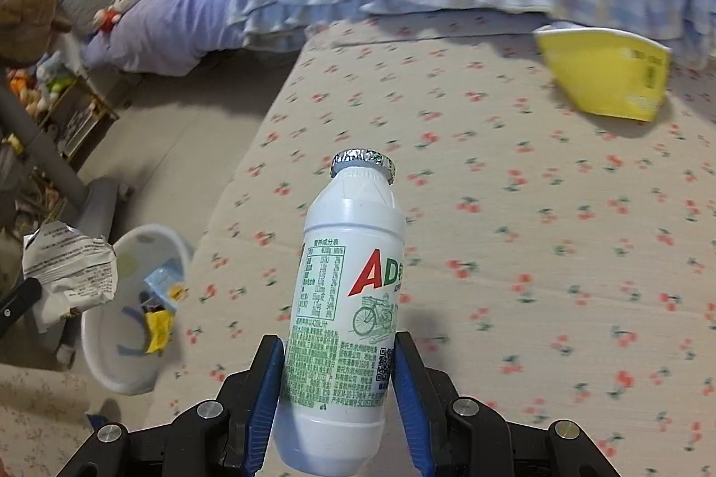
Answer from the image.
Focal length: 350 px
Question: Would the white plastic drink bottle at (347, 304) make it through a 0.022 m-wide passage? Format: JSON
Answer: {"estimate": false}

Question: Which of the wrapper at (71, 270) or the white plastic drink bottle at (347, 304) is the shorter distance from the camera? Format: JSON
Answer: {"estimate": "white plastic drink bottle"}

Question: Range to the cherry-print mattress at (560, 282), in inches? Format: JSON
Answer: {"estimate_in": 7.1}

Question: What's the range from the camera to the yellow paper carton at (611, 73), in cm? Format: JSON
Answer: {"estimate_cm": 17.6}

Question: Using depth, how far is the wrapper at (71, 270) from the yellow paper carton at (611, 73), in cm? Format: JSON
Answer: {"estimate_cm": 43.6}

